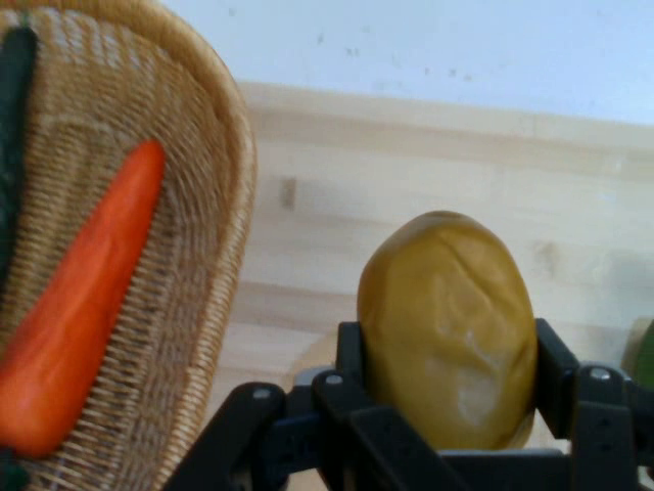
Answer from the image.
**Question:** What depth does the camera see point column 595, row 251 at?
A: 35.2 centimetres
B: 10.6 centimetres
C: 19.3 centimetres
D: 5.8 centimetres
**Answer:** A: 35.2 centimetres

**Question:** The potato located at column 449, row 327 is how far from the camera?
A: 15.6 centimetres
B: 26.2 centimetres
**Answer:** A: 15.6 centimetres

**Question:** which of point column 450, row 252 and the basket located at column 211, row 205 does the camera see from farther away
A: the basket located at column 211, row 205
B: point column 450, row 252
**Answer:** A: the basket located at column 211, row 205

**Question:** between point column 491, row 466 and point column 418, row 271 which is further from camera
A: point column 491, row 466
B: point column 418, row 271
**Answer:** B: point column 418, row 271

